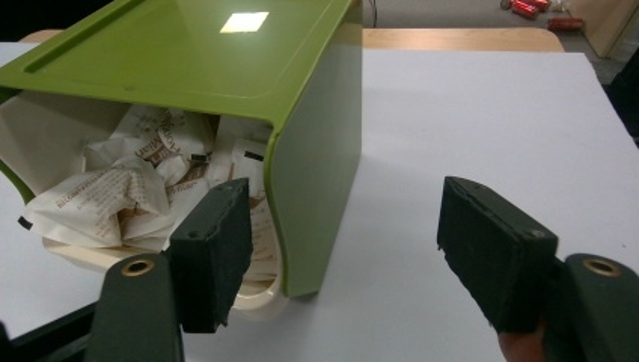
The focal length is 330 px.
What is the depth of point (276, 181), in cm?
8.8
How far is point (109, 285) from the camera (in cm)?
6.1
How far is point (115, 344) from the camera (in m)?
0.05
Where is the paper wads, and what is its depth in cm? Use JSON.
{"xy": [113, 189], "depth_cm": 15.7}
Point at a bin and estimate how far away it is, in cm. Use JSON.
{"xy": [226, 68], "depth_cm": 12.4}
